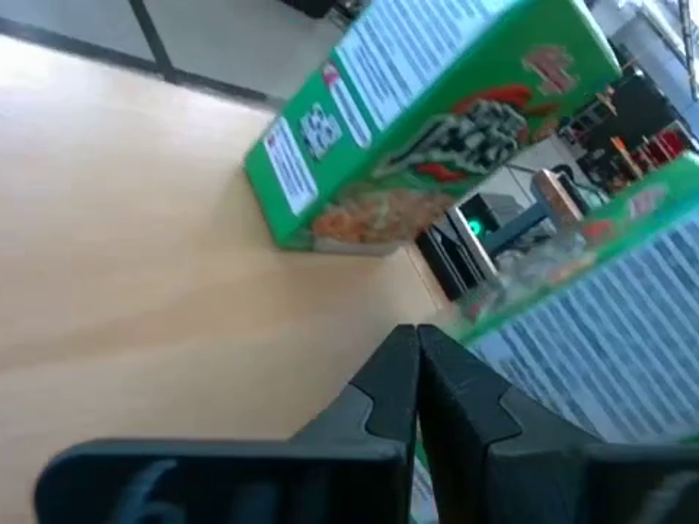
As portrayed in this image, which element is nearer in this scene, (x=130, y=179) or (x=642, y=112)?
(x=130, y=179)

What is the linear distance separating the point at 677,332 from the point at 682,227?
0.021 metres

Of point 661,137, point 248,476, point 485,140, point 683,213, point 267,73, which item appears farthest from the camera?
point 661,137

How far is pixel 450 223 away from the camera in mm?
631

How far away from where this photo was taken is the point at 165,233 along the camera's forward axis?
5.77 inches

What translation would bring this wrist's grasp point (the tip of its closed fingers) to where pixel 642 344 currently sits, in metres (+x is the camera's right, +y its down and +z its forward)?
(0.045, -0.003, -0.014)

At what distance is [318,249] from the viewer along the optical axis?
0.187 m

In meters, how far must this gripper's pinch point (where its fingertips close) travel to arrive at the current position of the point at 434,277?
0.473

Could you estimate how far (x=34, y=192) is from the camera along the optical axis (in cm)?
12.6

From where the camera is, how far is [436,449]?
82 mm

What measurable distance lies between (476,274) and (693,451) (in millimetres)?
587

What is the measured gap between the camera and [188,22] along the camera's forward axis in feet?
7.223

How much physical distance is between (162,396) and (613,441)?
0.349ft

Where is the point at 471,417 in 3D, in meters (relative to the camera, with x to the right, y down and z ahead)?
(0.017, 0.021, 0.064)

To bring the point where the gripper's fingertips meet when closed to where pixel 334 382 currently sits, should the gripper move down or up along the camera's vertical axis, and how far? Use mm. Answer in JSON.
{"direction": "down", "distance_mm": 20}

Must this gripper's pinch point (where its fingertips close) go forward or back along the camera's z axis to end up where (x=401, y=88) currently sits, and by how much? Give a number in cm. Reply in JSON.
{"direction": "forward", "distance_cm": 2.8}

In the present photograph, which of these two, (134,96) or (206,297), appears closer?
(206,297)

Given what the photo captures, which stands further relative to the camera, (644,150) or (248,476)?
(644,150)

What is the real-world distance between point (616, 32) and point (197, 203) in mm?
5351

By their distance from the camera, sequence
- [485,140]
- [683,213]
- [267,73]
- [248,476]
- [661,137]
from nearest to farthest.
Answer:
[248,476] → [683,213] → [485,140] → [267,73] → [661,137]

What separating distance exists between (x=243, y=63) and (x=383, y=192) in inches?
94.79

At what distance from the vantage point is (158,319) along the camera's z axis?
0.422 ft

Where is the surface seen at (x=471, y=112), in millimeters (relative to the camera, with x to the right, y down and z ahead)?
(38, -47, 146)

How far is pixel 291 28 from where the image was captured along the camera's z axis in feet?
9.740

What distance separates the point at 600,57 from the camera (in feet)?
0.485

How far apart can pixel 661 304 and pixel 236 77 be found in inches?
92.93

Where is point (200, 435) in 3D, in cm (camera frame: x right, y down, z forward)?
(-3.7, 4.3, 11.8)
